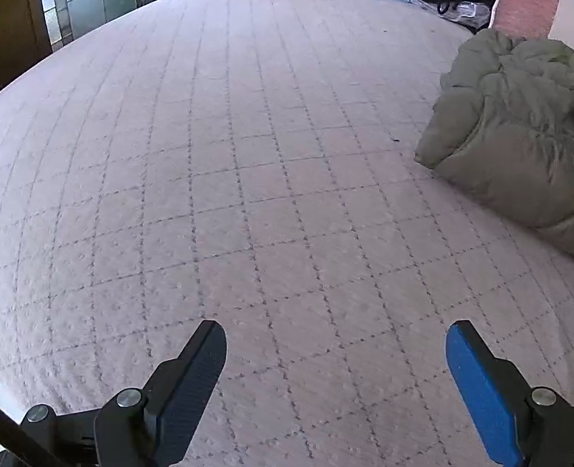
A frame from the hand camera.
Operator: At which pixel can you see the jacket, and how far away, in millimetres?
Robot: (526, 147), 196 millimetres
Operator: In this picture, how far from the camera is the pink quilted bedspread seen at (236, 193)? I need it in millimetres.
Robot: 238 millimetres
